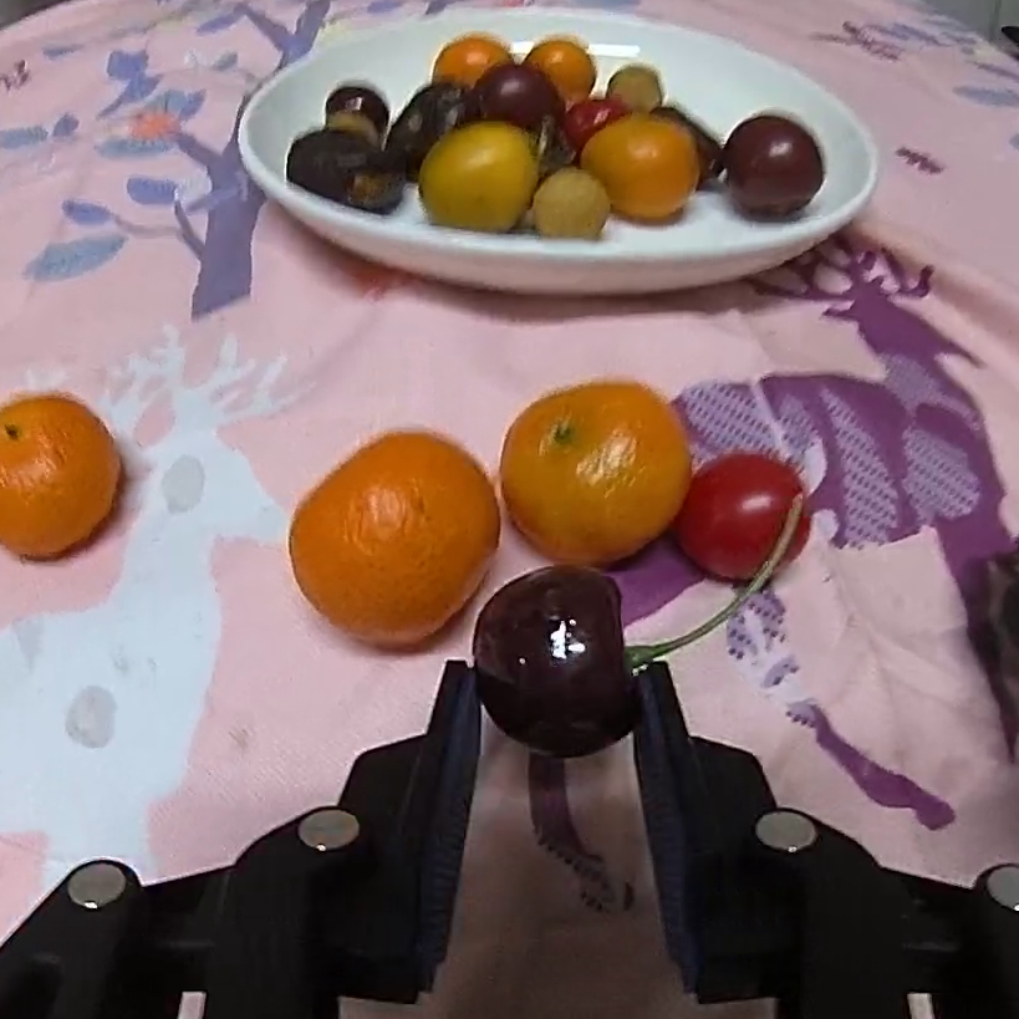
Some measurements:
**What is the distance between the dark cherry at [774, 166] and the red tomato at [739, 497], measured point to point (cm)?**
15.0 cm.

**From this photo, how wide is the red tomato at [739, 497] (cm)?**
2.2 cm.

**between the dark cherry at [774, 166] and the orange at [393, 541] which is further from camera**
The dark cherry.

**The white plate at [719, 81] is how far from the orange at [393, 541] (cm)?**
31.3 cm.

